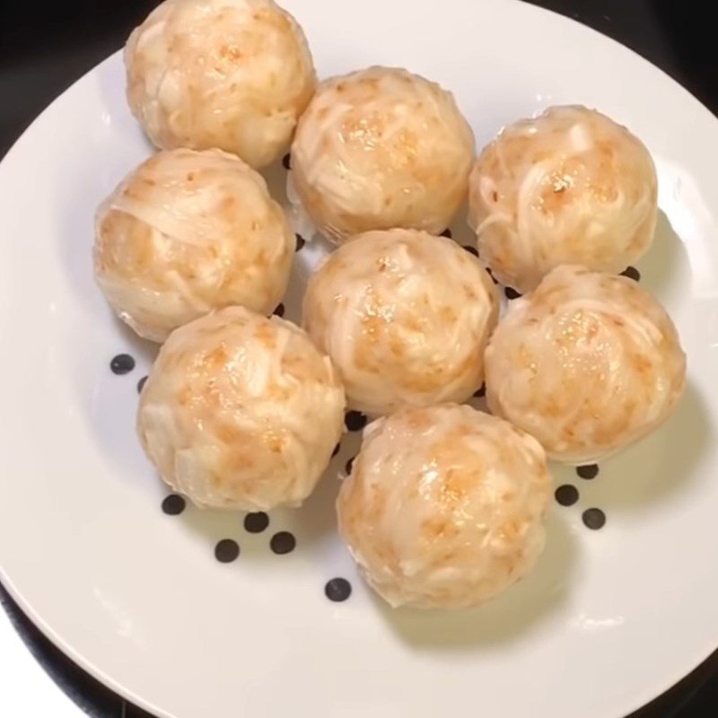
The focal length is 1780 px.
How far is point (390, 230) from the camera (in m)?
0.452
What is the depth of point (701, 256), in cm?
47.7
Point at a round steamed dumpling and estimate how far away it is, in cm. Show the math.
Location: (444, 506)
Edges: (353, 555), (545, 456)
Size in pixels = √((545 - 353)² + (555 - 456)²) = 216 px
True size ≈ 5.0 cm
Distance = focal length · true size / size in pixels = 1780 · 5.0 / 216 = 41.2 cm
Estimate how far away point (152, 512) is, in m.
0.444
